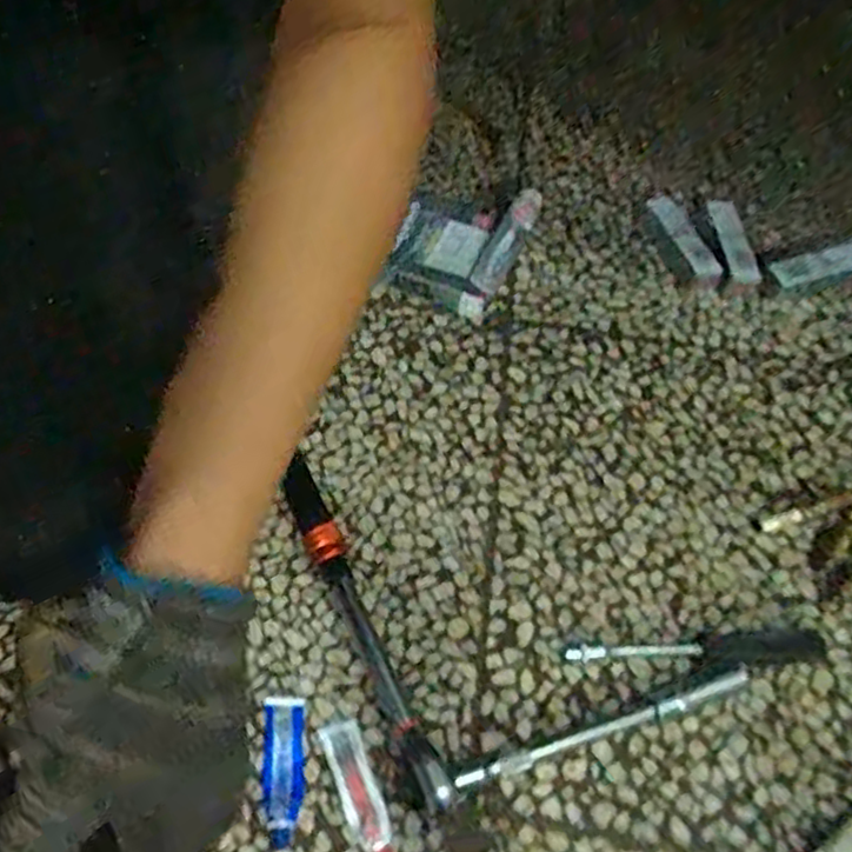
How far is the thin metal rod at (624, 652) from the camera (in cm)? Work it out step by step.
Endpoints: (562, 654), (703, 651)
True span ≈ 9.0 cm
Span in pixels = √((703 − 562)² + (654 − 651)²) = 141 px
Focal length ≈ 830 px
Distance = focal length × true span / span in pixels = 830 × 9.0 / 141 = 53.0 cm
